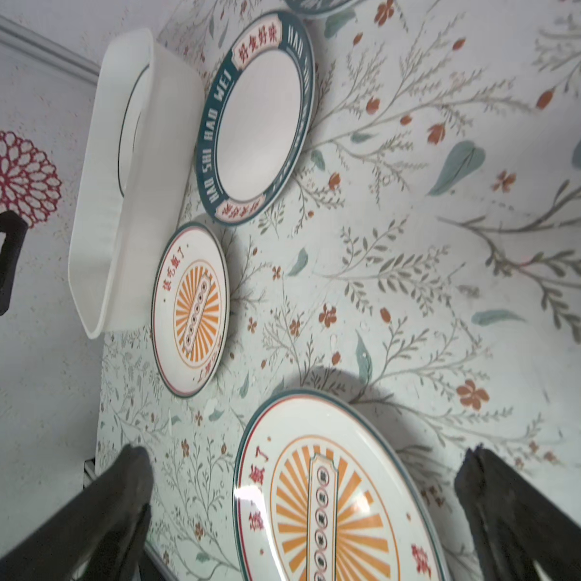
If the robot grabbed at the view's centre and missed the lettered plate at (191, 285), on which side of the lettered plate at (191, 285) did that attempt land, right or left?
(A) left
(B) right
B
Turning the photo upside down by spinning it 180 degrees, on which side would the lettered plate at (191, 285) appear, left or right?
(A) left
(B) right
B
